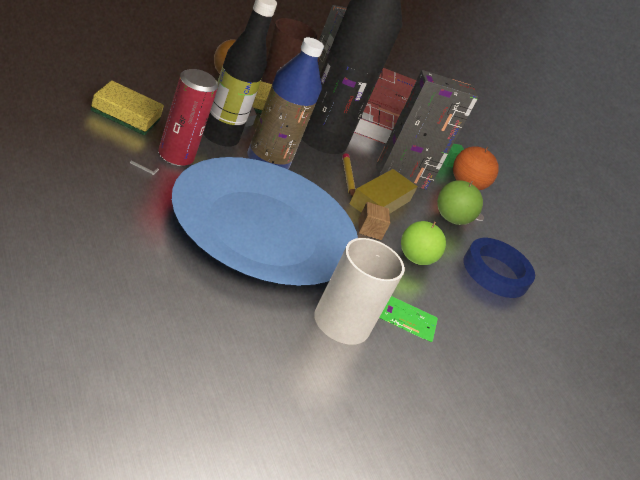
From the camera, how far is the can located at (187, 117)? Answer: roughly 1.16 metres
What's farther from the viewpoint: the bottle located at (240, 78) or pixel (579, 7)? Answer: pixel (579, 7)
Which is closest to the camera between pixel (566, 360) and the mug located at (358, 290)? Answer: the mug located at (358, 290)
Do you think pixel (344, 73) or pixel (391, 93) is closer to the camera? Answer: pixel (344, 73)
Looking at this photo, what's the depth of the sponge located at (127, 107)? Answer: roughly 1.23 metres
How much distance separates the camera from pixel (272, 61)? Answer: roughly 1.47 metres
